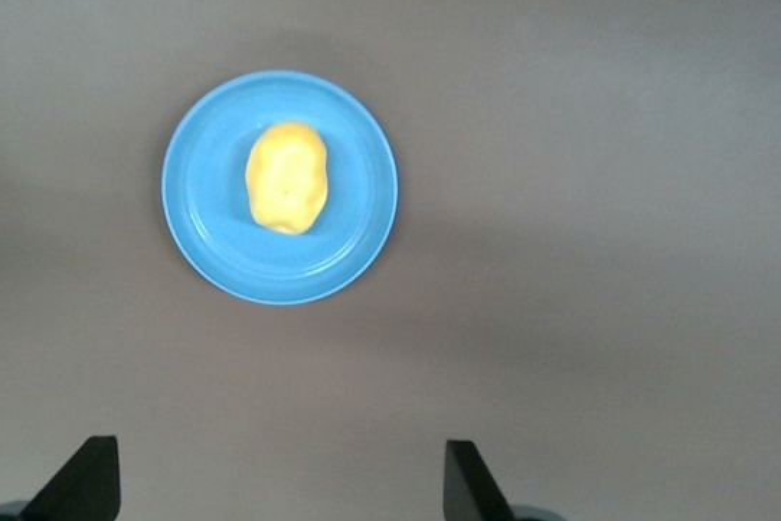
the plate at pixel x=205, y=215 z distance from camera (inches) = 19.3
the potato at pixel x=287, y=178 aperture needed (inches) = 2.6
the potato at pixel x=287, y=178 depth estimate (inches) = 17.3
